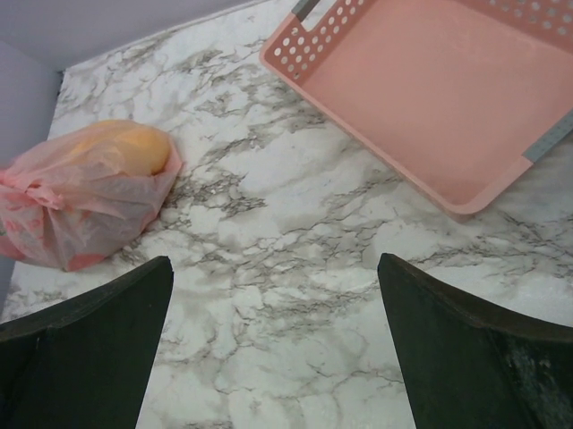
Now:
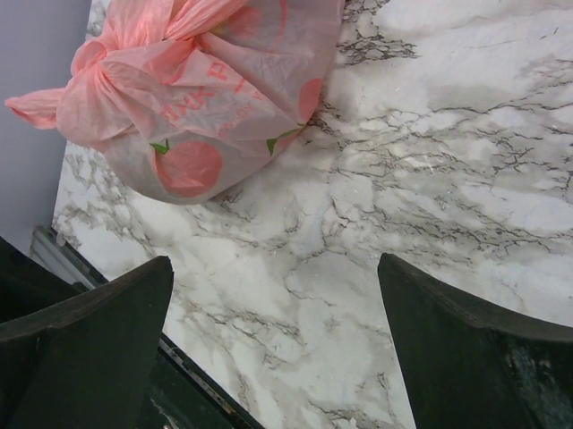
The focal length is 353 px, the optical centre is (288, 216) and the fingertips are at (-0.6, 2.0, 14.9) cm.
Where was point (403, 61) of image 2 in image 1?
[259, 209]
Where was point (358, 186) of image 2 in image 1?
[250, 293]
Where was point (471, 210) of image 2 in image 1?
[319, 288]
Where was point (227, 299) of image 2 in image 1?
[169, 420]
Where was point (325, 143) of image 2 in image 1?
[223, 270]
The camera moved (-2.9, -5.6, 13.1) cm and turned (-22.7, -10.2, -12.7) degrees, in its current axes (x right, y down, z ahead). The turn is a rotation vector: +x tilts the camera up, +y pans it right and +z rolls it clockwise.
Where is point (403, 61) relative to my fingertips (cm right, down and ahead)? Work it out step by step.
Same point in image 1: (259, 209)
Lens distortion: small
With the camera's turn undone = (259, 209) rotated by (22.7, 10.2, 12.7) degrees = (342, 61)
Disparity in x = 342 − 403 = -61 px
Pixels from centre = 342 − 288 = 54 px
Depth = (focal length × move right − pixels from centre × move ahead) ÷ disparity = (353 × (-2.9) − 54 × 13.1) ÷ (-61) = (-1023.7 − 707.4) ÷ (-61) = -1731.1 ÷ (-61) = 28.4 cm
Right of the camera ≈ 9.3 cm
Down from the camera ≈ -12.7 cm
Offset = (right, down, depth) − fingertips = (9.3, -12.7, 28.4) − (-0.6, 2.0, 14.9) = (9.9, -14.7, 13.5) cm
Between the fingers? no
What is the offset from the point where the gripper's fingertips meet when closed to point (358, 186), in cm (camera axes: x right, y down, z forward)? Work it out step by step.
Same point in image 1: (250, 293)
Lens distortion: small
With the camera's turn undone = (250, 293) rotated by (22.7, 10.2, 12.7) degrees = (313, 149)
Disparity in x = 313 − 358 = -45 px
Pixels from centre = 313 − 288 = 25 px
Depth = (focal length × move right − pixels from centre × move ahead) ÷ disparity = (353 × (-2.9) − 25 × 13.1) ÷ (-45) = (-1023.7 − 327.5) ÷ (-45) = -1351.2 ÷ (-45) = 30.0 cm
Right of the camera = (x − centre x) × depth ÷ focal length = (358 − 288) × 30.0 ÷ 353 = 5.9 cm
Down from the camera = (y − centre y) × depth ÷ focal length = (186 − 216) × 30.0 ÷ 353 = -2.5 cm
Offset = (right, down, depth) − fingertips = (5.9, -2.5, 30.0) − (-0.6, 2.0, 14.9) = (6.5, -4.5, 15.1) cm
Between the fingers? no
